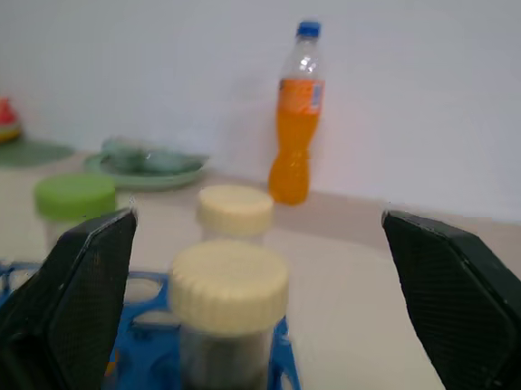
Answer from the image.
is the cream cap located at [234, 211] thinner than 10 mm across no
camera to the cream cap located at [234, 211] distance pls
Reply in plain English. In this image, the depth of the cream cap located at [234, 211] is roughly 146 mm.
